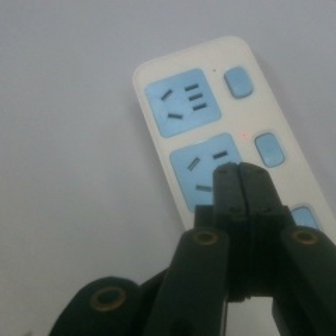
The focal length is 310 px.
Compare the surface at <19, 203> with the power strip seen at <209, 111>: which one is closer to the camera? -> The power strip seen at <209, 111>.
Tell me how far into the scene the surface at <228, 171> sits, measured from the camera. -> Roughly 10.8 centimeters from the viewpoint.
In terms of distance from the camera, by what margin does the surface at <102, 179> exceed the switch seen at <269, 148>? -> By about 3.8 centimeters.
